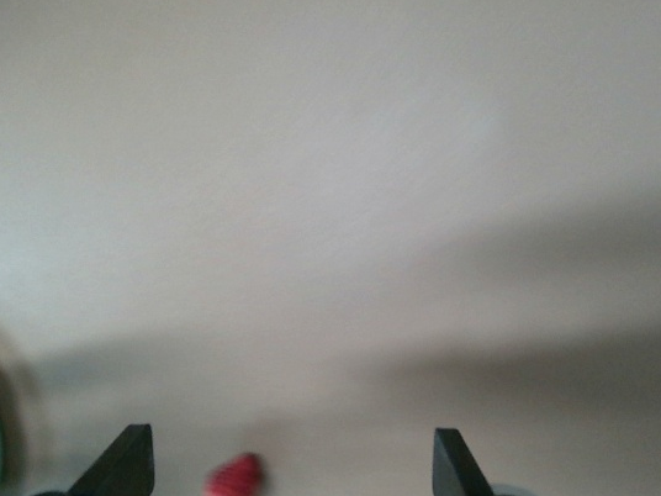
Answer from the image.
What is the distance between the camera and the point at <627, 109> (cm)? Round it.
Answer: 21
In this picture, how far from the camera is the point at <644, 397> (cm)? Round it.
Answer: 22
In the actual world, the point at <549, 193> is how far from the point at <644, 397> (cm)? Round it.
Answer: 10
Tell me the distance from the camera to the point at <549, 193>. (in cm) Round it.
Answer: 22
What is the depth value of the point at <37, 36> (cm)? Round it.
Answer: 31
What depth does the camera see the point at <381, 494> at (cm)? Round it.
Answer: 27
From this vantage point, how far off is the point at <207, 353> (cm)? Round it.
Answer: 30
